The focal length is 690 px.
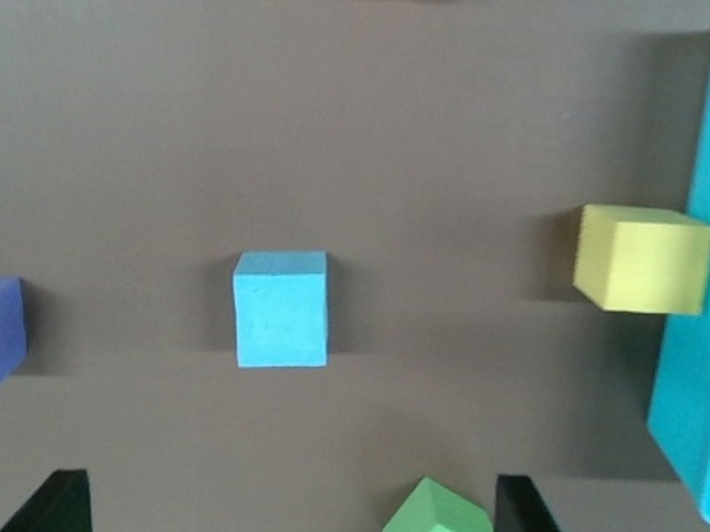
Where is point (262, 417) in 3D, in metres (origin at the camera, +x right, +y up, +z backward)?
(-0.070, -0.114, -0.522)

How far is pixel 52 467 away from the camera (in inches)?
20.74

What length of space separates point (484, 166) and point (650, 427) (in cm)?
24.1

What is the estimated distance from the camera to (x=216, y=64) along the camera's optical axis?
0.450m

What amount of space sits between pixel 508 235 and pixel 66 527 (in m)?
0.397

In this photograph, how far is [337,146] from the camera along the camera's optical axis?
1.538ft

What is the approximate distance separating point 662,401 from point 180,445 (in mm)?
361

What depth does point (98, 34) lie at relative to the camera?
442 mm

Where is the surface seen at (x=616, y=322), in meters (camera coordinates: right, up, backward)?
(0.193, -0.042, -0.513)

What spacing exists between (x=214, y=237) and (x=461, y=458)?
25.3 cm

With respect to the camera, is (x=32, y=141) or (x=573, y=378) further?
(x=573, y=378)

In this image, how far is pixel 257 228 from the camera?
48.2 cm

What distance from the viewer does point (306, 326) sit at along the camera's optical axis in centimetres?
43.9

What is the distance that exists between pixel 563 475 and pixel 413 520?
0.126 m

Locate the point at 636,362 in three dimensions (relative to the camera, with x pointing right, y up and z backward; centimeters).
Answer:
(21.1, -7.2, -52.2)

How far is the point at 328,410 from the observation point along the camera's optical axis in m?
0.523

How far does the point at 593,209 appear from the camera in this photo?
0.476 metres

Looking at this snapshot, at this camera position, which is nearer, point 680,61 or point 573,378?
point 680,61

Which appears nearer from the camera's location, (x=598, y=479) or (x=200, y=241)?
(x=200, y=241)

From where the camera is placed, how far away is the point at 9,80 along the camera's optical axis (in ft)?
1.468

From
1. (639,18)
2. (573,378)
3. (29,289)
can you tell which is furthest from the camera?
(573,378)

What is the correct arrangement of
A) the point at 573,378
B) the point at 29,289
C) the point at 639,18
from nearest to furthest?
1. the point at 639,18
2. the point at 29,289
3. the point at 573,378

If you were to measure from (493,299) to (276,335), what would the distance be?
165 mm
